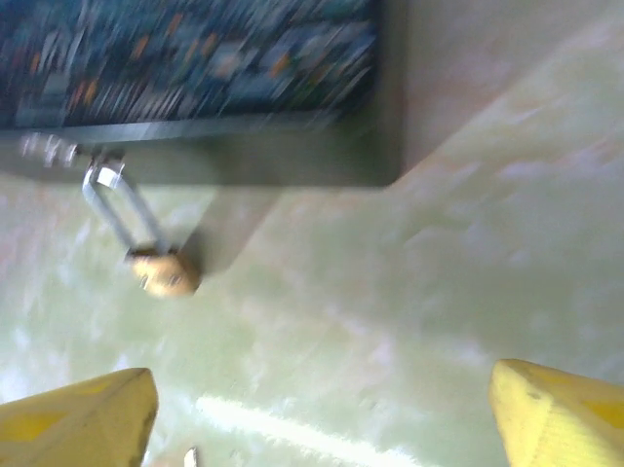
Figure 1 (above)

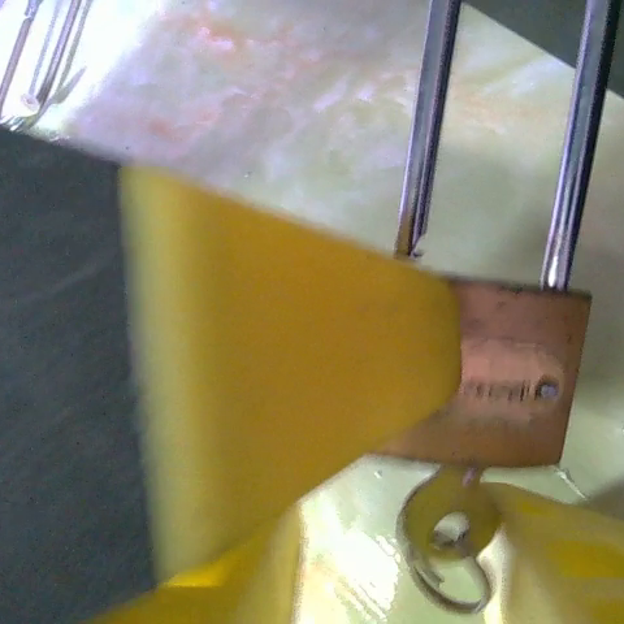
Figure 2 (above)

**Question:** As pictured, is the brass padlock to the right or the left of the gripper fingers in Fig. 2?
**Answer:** Right

